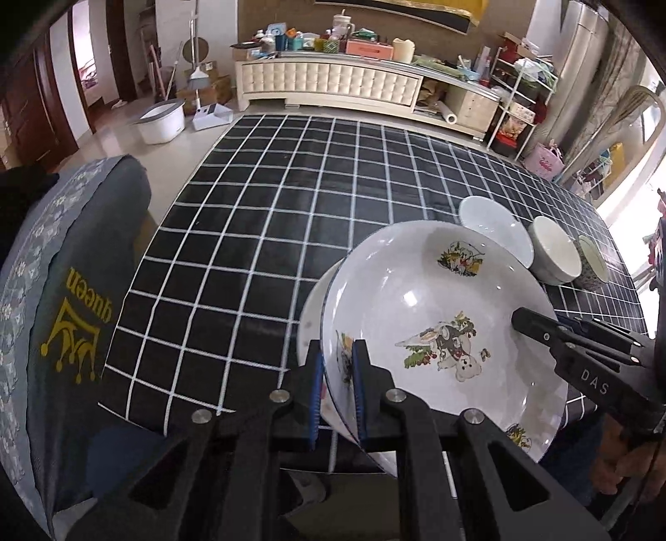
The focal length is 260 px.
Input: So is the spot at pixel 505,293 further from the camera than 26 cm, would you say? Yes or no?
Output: No
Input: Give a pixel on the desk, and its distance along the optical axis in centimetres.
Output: 291,216, 31 cm
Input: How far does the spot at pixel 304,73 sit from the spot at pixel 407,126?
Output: 74 cm
